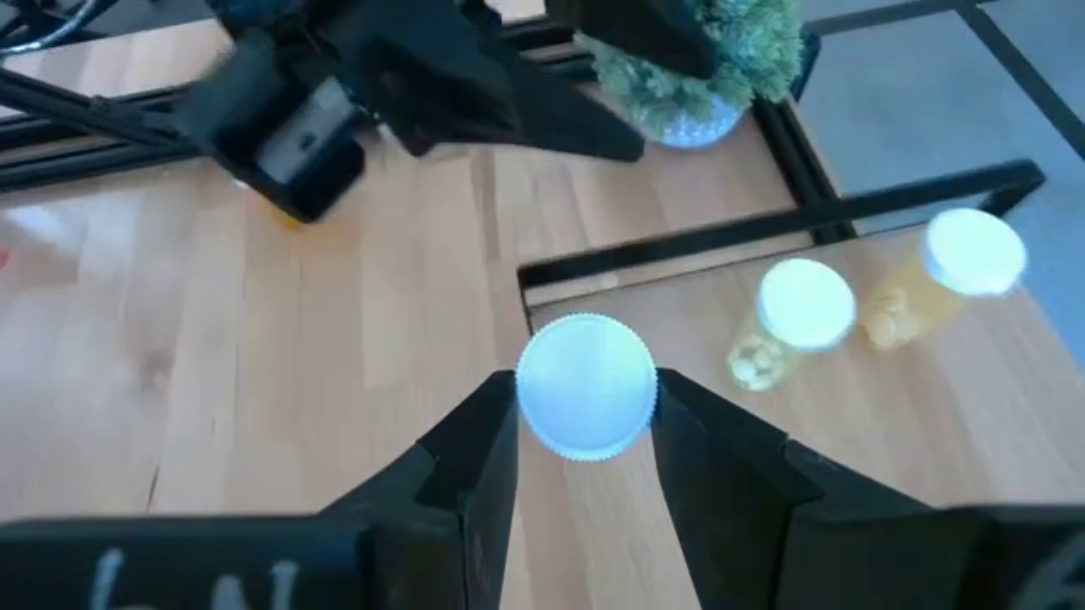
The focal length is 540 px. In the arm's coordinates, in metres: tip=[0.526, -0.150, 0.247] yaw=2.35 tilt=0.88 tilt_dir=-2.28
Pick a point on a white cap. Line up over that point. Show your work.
White cap: pixel (584, 388)
Spot straight below the gripper: (591, 392)
Offset right in the picture ≈ -0.001 m
Offset up in the picture ≈ -0.001 m
Picture right, in the arm's axes = (cos(yaw), sin(yaw)) = (cos(2.35), sin(2.35)) = (-0.703, 0.711)
Picture up, in the arm's axes = (-sin(yaw), cos(yaw)) = (-0.711, -0.703)
Move = offset right × picture right + offset up × picture up = -0.001 × (-0.703, 0.711) + (-0.001) × (-0.711, -0.703) = (0.001, 0.000) m
Goal = tip + move = (0.526, -0.150) + (0.001, 0.000) = (0.527, -0.150) m
Length of the move = √(0.001² + 0.000²) = 0.001 m
Lined up already (within 0.02 m)? 0.001 < 0.02, so yes
